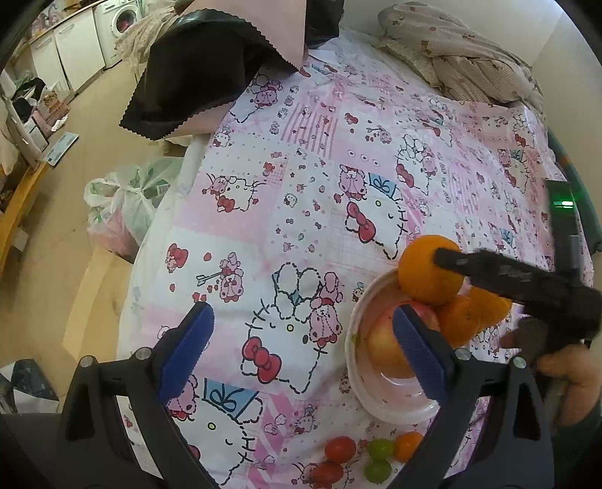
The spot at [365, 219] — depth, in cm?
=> The camera is 30.1 cm from the spot at [365, 219].
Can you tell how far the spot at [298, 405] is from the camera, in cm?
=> Depth: 18.8 cm.
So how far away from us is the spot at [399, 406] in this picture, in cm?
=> I'd say 20.2 cm.
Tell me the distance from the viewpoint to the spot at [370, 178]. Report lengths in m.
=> About 0.338 m from the camera.
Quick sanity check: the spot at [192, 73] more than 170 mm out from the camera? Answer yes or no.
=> yes
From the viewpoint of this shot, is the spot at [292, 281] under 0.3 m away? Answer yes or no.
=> yes
